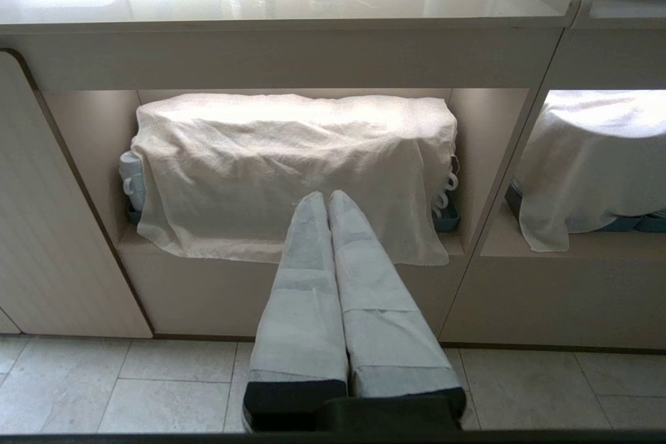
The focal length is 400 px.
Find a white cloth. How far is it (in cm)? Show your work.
Location: (238, 152)
Edge pixels: (145, 176), (446, 181)
Apparent size = sqrt((446 - 145)^2 + (181 - 176)^2) = 301 px
True size ≈ 67.2 cm
Distance from the camera = focal length * true size / apparent size = 400 * 67.2 / 301 = 89.3 cm
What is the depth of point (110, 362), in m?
1.163
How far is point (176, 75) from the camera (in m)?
0.637
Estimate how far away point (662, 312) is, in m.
1.006
